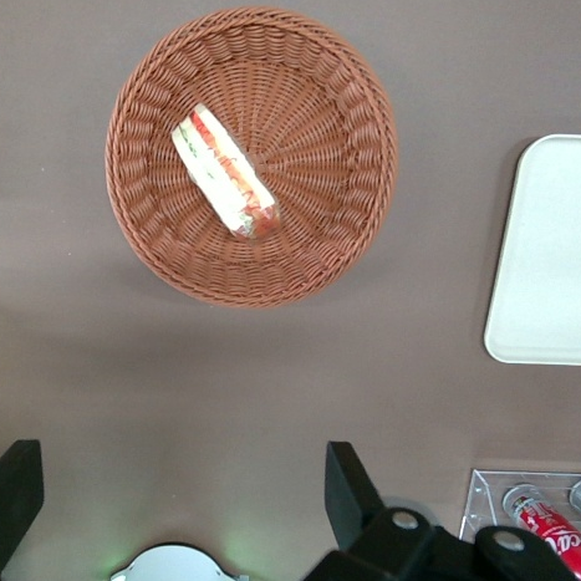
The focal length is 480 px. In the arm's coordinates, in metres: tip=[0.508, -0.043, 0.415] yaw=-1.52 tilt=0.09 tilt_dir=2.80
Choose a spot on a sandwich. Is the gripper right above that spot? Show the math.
Sandwich: at (223, 171)
Going straight down, the gripper lands at: (222, 253)
Offset right in the image ~ 0.004 m
Offset up in the image ~ 0.092 m
Image right, in the arm's axes = (cos(yaw), sin(yaw)) = (cos(-1.52), sin(-1.52)) = (0.051, -0.999)
Image up, in the arm's axes = (-sin(yaw), cos(yaw)) = (0.999, 0.051)
Move = offset right * image right + offset up * image up = 0.004 * (0.051, -0.999) + 0.092 * (0.999, 0.051) = (0.092, 0.001) m
Goal = tip + move = (0.508, -0.043) + (0.092, 0.001) = (0.600, -0.042) m
Distance to move = sqrt(0.092**2 + 0.001**2) = 0.092 m
Lined up (within 0.02 m)? 0.092 >= 0.02, so no
